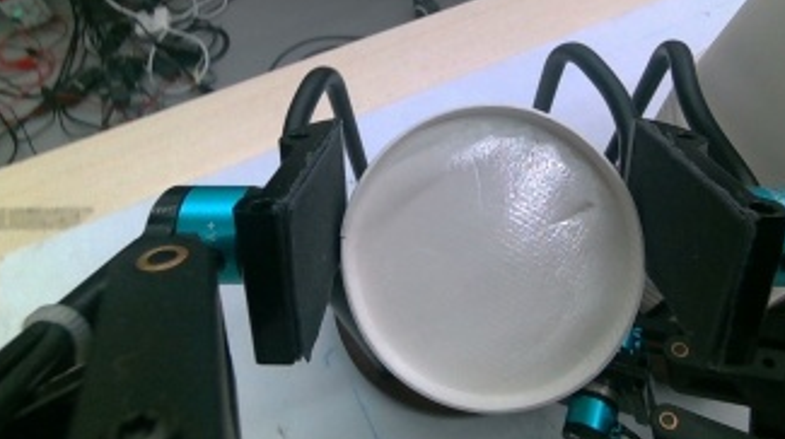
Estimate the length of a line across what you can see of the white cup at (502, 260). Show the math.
Physical span ≈ 5.3 cm
Endpoints: (341, 260), (643, 260)
Span in the image = 643 - 341 = 302 px
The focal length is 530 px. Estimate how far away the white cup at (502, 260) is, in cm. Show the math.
Distance = focal length · physical span / span in the image = 530 · 5.3 / 302 = 9.3 cm
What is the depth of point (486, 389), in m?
0.087
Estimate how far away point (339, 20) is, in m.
1.274
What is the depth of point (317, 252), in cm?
8.6
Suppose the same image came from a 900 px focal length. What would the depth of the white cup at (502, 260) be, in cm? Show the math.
Distance = focal length · physical span / span in the image = 900 · 5.3 / 302 = 15.8 cm
